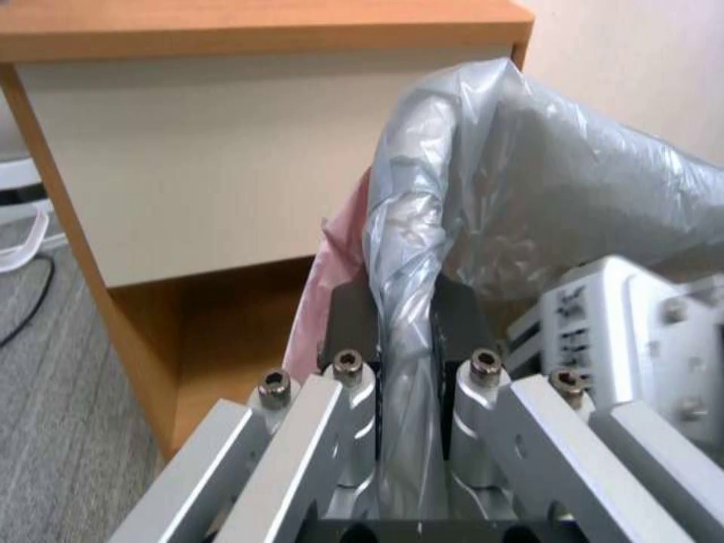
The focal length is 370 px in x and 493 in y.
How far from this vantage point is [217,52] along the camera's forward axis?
246mm

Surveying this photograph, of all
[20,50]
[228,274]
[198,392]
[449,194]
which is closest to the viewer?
[449,194]

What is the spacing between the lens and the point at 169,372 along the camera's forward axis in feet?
1.55

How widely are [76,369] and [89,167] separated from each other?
459 mm

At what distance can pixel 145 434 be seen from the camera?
542mm

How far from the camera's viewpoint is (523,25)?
0.29 metres

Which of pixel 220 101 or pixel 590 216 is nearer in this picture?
pixel 590 216

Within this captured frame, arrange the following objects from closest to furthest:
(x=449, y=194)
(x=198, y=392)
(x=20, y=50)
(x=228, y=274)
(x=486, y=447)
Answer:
(x=486, y=447) → (x=449, y=194) → (x=20, y=50) → (x=198, y=392) → (x=228, y=274)

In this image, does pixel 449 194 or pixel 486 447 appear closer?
pixel 486 447

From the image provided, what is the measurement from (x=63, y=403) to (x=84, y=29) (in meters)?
0.52

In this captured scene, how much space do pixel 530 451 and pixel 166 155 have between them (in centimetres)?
29.6

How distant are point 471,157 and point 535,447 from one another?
3.28 inches

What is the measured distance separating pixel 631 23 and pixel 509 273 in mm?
821

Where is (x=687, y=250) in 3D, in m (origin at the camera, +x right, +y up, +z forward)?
(0.142, 0.007, 0.160)

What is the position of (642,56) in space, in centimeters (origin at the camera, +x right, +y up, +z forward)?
(59.0, 34.2, 77.3)

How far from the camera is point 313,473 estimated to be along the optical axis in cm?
7.3

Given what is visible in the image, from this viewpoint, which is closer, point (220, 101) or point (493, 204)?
point (493, 204)

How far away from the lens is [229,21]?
0.811 ft

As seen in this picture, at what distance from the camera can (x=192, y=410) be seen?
48.8 centimetres

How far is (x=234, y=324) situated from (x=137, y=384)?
0.20 meters

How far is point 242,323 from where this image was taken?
58.4 cm

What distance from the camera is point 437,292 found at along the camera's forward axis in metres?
0.12

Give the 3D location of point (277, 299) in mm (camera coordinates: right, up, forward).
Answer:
(-142, -35, 621)
